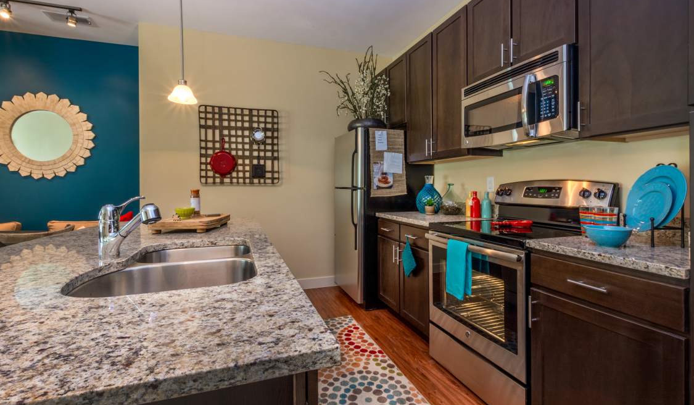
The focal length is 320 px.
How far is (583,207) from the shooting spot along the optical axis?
1.44 metres

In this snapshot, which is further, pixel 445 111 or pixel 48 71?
pixel 48 71

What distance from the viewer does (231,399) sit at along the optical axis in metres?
0.54

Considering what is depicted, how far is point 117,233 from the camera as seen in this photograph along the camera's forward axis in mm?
1183

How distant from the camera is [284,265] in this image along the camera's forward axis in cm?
106

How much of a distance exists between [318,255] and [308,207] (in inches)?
22.4

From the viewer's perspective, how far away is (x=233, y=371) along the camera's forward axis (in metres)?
0.46

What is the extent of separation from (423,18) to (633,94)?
84.8 inches

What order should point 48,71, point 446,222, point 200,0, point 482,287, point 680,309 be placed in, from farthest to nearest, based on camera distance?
point 48,71, point 200,0, point 446,222, point 482,287, point 680,309

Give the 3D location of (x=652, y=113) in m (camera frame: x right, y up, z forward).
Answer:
(1.17, 0.34, 1.26)

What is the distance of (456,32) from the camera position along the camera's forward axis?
7.65ft

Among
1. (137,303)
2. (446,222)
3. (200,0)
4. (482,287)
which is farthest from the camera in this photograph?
(200,0)

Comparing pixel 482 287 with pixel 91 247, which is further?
pixel 482 287

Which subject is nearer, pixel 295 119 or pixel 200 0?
pixel 200 0

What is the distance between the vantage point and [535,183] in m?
2.07

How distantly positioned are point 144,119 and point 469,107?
290 cm

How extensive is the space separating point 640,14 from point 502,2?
82cm

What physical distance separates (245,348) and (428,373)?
5.86 ft

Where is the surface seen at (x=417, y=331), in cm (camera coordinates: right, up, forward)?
(54, -100, 250)

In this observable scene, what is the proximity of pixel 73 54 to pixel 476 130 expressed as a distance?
4.13m

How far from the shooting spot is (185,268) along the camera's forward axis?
131cm

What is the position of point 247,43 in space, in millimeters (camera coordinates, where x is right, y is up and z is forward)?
(-1063, 1685, 3375)

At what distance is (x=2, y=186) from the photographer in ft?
10.5
